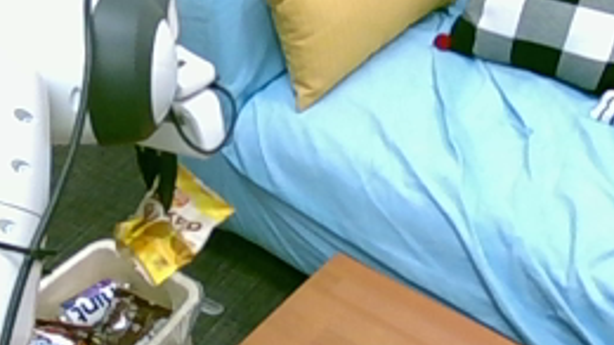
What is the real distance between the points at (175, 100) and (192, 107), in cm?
2.2
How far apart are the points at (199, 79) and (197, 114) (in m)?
0.04
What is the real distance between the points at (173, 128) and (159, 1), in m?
0.18
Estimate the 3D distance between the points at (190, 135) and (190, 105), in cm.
4.4
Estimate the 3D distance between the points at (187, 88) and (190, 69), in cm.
2.9
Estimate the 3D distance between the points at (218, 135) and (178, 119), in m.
0.05
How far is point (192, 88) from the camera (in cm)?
106.1
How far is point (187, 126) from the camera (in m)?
1.09
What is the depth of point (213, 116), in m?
1.09
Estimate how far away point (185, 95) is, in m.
1.06
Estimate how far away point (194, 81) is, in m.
1.06
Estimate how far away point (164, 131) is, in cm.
111.9
